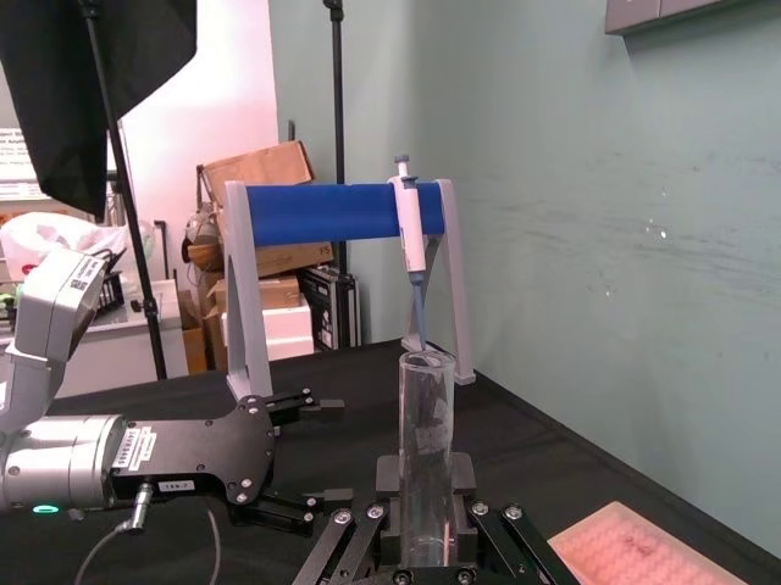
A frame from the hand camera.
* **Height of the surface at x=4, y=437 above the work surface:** 15 centimetres
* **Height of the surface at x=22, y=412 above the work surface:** 18 centimetres
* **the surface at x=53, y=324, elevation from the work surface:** 24 centimetres
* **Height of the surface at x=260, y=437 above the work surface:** 12 centimetres
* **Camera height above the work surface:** 31 centimetres
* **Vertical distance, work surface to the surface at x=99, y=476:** 13 centimetres
